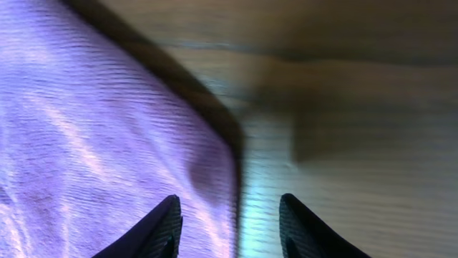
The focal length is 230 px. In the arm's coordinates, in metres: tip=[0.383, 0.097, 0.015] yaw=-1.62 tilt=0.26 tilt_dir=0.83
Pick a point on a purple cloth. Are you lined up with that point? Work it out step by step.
Purple cloth: pixel (110, 147)
Where the gripper would land: (237, 181)
Error right in the picture ≈ -0.074 m
Error up in the picture ≈ 0.013 m
Picture right, in the arm's axes = (cos(yaw), sin(yaw)) = (cos(-1.62), sin(-1.62)) = (-0.049, -0.999)
Picture up, in the arm's axes = (-sin(yaw), cos(yaw)) = (0.999, -0.049)
Move = error right · picture right + error up · picture up = -0.074 · (-0.049, -0.999) + 0.013 · (0.999, -0.049) = (0.017, 0.073) m
Goal = tip + move = (0.383, 0.097) + (0.017, 0.073) = (0.400, 0.170) m
Distance to move = √(0.017² + 0.073²) = 0.075 m
Lined up (within 0.02 m)? 0.075 ≥ 0.02, so no
